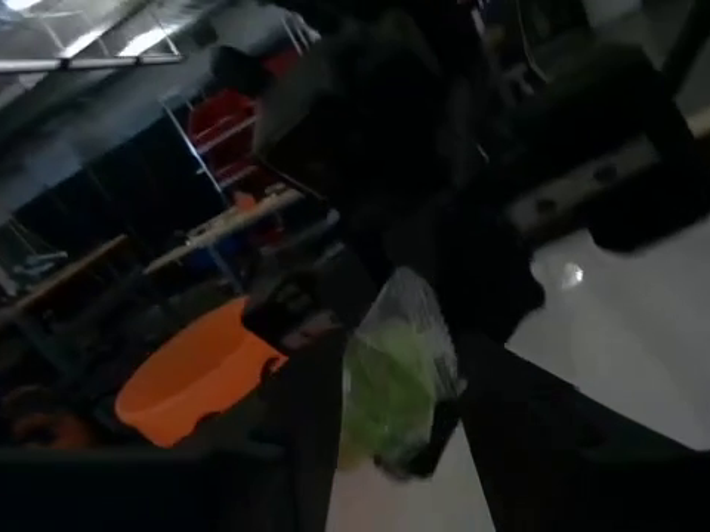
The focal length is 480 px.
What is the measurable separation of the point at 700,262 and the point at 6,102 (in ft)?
16.116

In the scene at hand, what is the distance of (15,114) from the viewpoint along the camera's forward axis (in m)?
3.970

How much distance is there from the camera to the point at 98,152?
400.8 centimetres

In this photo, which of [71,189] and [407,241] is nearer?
[407,241]

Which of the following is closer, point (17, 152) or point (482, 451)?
point (482, 451)

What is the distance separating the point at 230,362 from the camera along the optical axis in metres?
0.391

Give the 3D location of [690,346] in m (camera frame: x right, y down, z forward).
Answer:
(0.233, 0.056, 0.324)

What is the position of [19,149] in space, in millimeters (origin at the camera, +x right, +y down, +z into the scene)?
(-2765, -958, 3989)

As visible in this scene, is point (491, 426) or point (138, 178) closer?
point (491, 426)

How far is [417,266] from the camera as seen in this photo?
0.155m

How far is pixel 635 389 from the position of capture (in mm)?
320

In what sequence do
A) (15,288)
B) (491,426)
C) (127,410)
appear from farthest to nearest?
(15,288) > (127,410) > (491,426)

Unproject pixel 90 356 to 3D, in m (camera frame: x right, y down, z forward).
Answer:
(-1.743, 0.603, 3.179)

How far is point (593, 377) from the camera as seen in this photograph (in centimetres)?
34.7

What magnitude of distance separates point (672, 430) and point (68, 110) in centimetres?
472.5

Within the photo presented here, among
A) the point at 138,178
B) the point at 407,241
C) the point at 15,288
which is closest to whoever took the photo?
the point at 407,241

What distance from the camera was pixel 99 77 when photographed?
13.176ft

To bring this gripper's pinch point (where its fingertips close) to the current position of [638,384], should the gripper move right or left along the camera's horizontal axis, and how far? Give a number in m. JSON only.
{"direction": "right", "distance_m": 0.181}

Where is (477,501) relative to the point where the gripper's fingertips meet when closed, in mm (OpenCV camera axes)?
(68, 136, 203)

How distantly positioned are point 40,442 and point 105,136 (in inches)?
100.93

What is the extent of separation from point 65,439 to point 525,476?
2.953m

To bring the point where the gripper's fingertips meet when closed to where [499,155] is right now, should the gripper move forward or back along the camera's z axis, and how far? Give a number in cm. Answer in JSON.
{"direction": "forward", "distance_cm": 4.5}

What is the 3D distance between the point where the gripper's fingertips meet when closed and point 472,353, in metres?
0.018

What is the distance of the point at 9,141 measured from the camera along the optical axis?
156.69 inches

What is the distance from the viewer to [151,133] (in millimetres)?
3901

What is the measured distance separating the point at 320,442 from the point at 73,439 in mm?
2922

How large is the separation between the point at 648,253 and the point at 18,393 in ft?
10.561
